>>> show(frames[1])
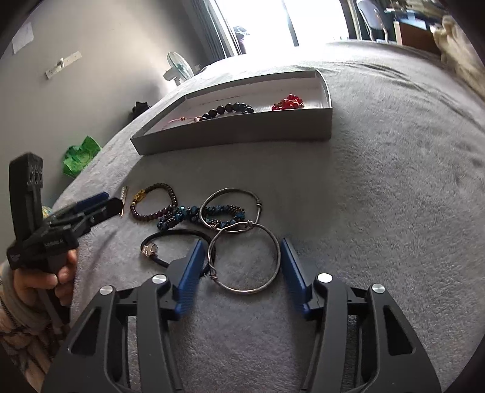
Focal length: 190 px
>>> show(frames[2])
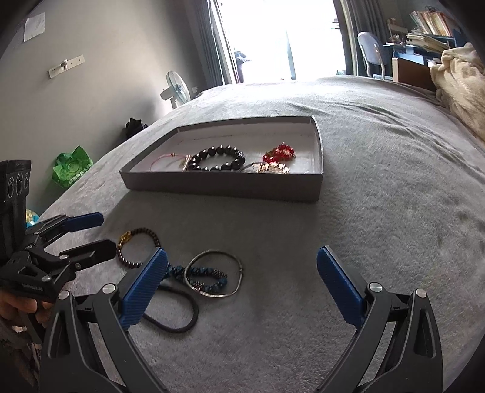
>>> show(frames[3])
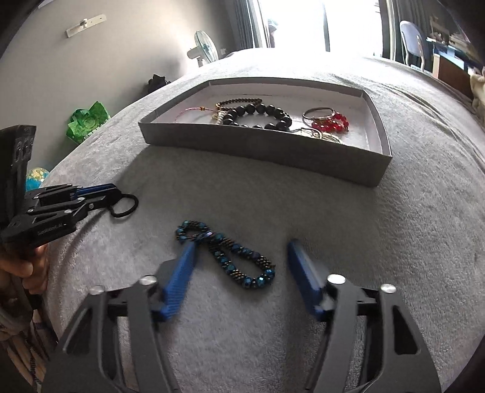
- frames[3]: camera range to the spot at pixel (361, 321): 7 centimetres
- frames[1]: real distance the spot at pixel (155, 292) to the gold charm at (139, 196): 16 centimetres
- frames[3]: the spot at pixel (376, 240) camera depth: 11 centimetres
